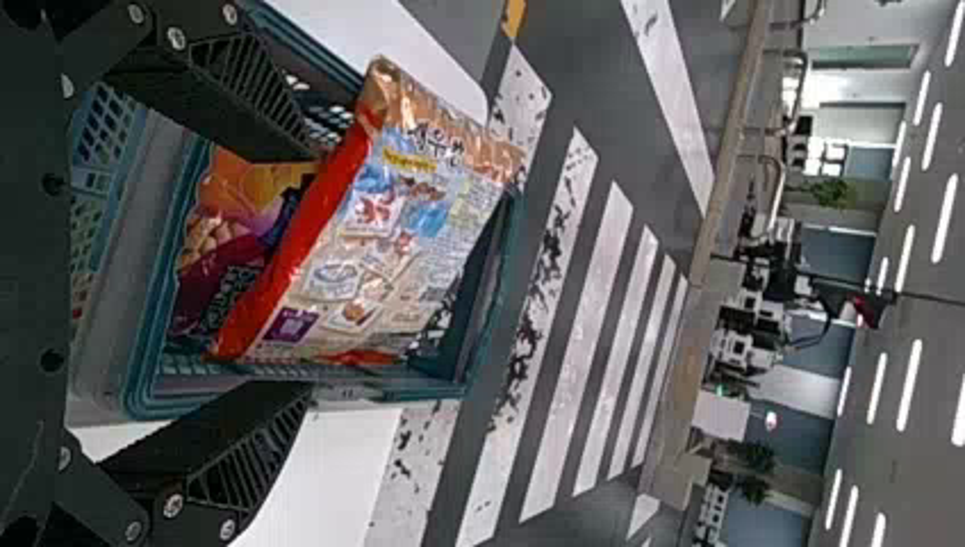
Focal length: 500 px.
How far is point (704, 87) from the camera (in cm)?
475.8
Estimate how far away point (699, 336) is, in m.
6.87
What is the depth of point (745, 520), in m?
12.08
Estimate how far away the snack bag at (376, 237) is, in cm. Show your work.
Actual span ~ 19.9 cm
Opposite edges: (307, 359), (450, 108)
Span in pixels = sqrt((450 - 307)**2 + (359 - 108)**2) = 289 px
Distance from the camera = focal length * actual span / span in pixels = 500 * 19.9 / 289 = 34.4 cm
